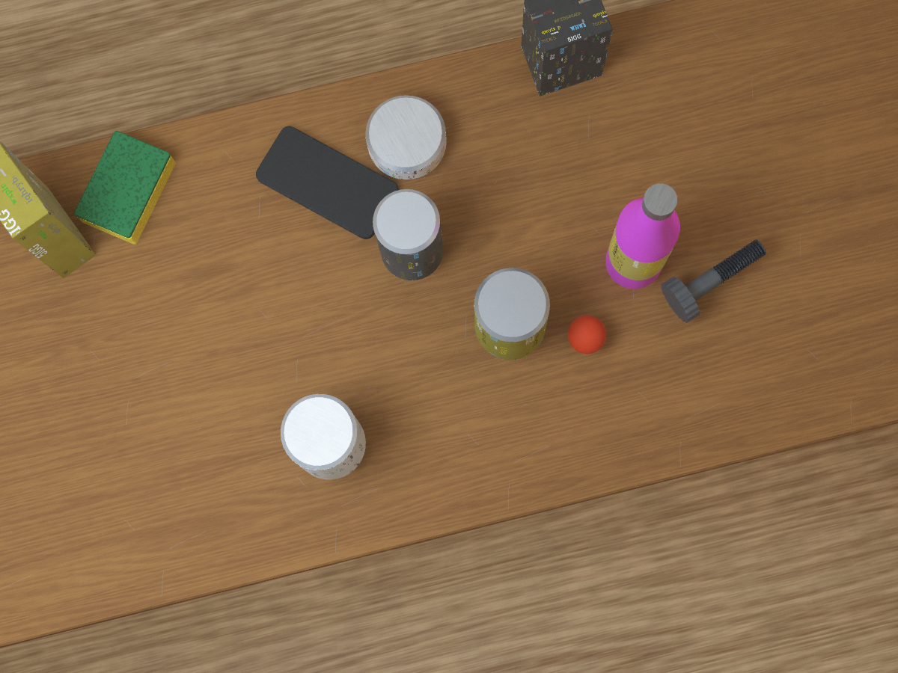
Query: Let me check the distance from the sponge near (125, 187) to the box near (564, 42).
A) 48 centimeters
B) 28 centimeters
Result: A)
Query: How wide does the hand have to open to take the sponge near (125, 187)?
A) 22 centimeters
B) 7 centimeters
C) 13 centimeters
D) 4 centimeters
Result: B)
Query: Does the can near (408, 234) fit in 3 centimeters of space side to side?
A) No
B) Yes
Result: A)
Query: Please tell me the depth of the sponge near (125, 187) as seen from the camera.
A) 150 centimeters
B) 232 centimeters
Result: A)
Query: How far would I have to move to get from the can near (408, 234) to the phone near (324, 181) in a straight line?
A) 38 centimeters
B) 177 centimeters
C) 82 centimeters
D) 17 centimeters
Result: D)
